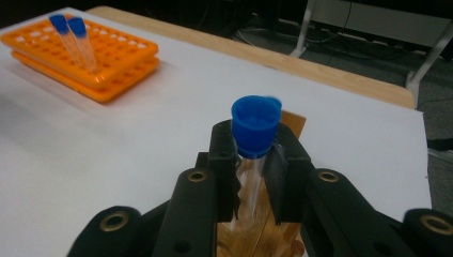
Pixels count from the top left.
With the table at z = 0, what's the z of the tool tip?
136 mm
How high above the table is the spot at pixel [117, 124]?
0 mm
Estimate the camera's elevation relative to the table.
221 mm
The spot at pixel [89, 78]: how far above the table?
46 mm
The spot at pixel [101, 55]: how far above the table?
47 mm
